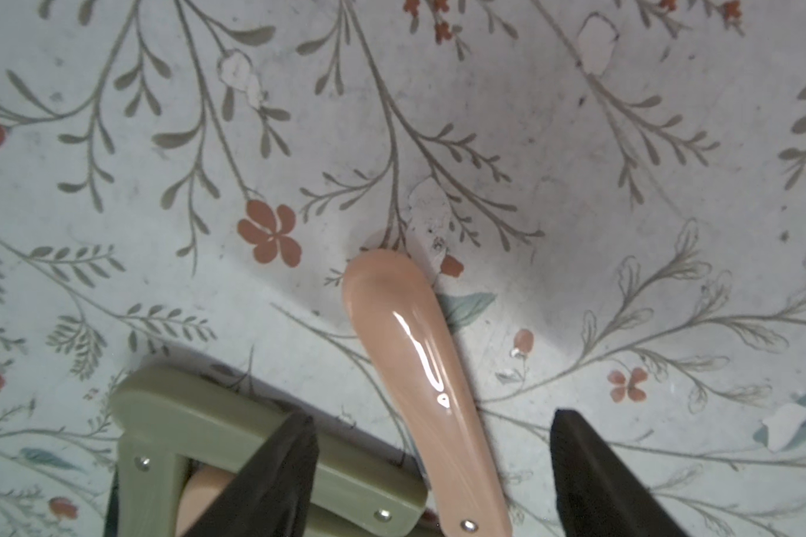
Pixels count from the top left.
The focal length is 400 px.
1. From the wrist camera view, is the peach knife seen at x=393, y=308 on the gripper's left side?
yep
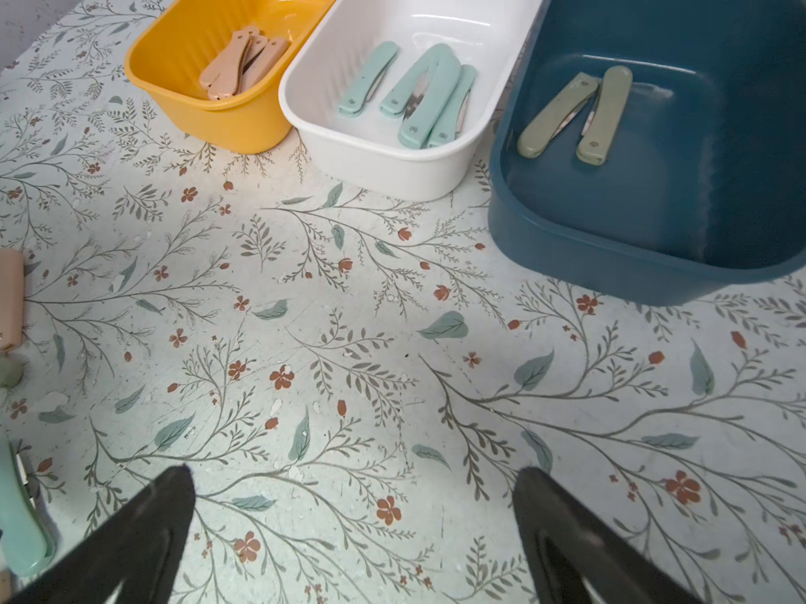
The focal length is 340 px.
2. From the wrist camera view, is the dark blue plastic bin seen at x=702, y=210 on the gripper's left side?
nope
